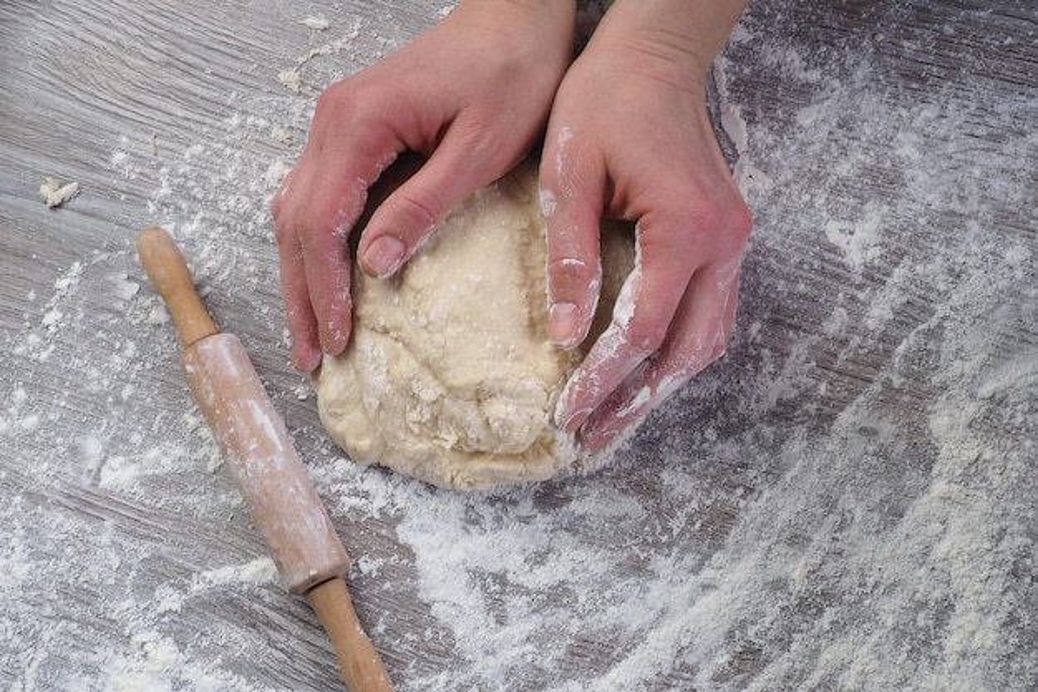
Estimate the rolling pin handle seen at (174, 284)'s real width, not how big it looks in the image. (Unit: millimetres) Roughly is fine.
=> 15 mm
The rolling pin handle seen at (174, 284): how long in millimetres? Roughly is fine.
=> 53 mm
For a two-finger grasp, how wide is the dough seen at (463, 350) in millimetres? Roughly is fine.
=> 136 mm
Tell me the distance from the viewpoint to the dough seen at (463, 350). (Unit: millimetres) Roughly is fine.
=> 573 mm
